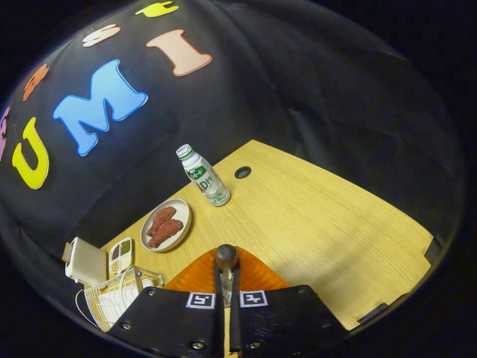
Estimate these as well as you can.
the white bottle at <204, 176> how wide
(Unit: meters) approx. 0.060 meters
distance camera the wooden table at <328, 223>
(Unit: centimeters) approx. 25.5 centimeters
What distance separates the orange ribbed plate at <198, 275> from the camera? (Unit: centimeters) approx. 9.3 centimeters
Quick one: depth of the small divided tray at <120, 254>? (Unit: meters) approx. 0.439 meters
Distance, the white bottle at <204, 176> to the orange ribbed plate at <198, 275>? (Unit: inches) approx. 11.6 inches
